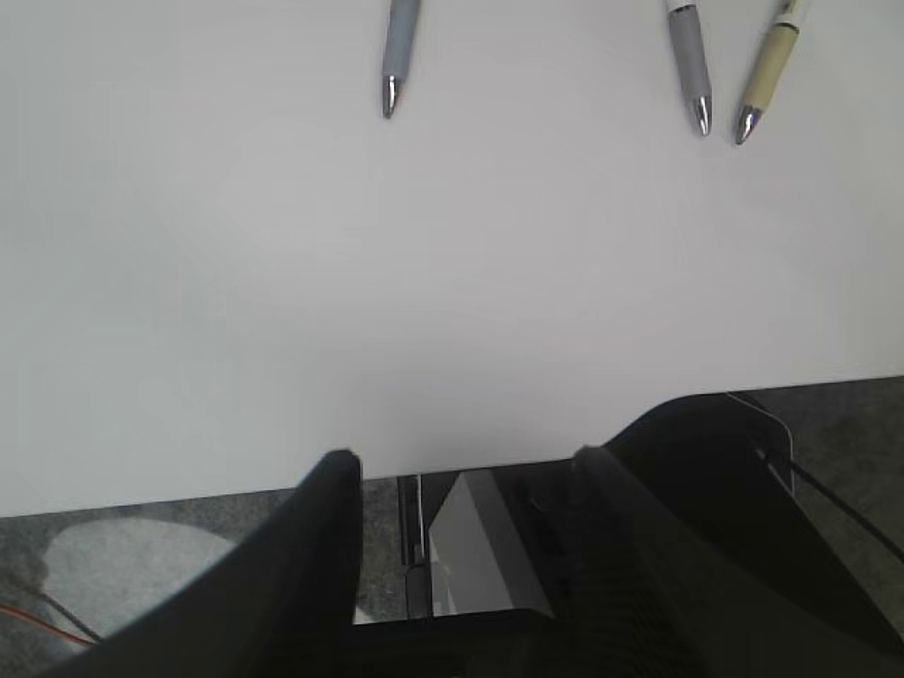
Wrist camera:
(1) If the arm picks up the beige pen near (x=777, y=48) and sets it down on the grey pen near (x=393, y=71), is its sideways motion in the image leftward?
A. yes
B. no
Solution: A
(2) If someone pokes the right side of the grey pen near (x=393, y=71) from the camera's perspective, does it slide farther or closer with respect to the beige pen near (x=777, y=48)?
A. closer
B. farther
Solution: B
